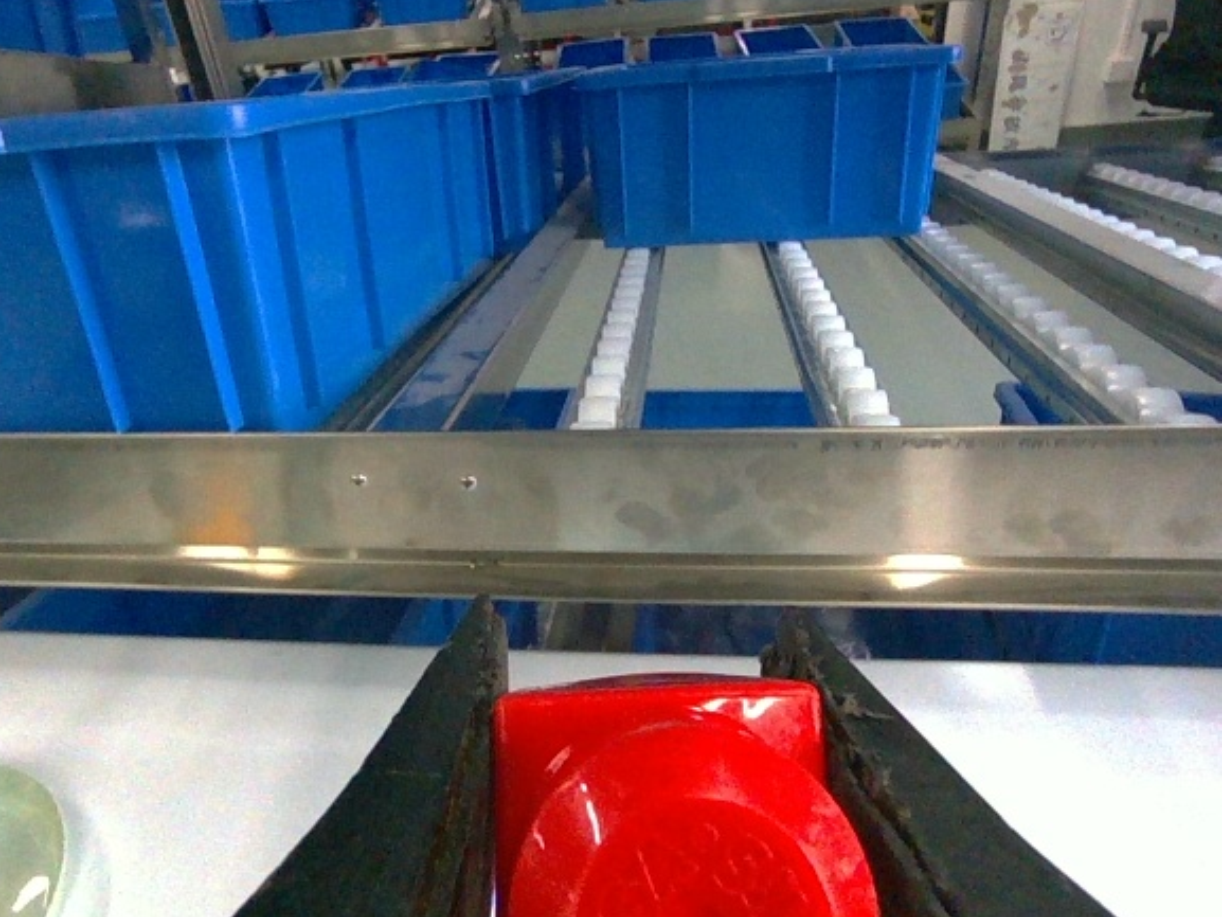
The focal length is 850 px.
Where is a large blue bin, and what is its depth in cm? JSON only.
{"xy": [198, 267], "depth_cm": 39.5}
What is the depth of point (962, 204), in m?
0.945
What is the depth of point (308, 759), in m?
0.474
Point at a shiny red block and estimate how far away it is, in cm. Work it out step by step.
Pixel: (663, 799)
Endpoints: (496, 800), (833, 800)
Apparent size = 833 - 496 = 337 px
Physical size: about 2.9 cm
Depth = focal length * physical size / apparent size = 850 * 2.9 / 337 = 7.3 cm
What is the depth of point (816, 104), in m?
0.768
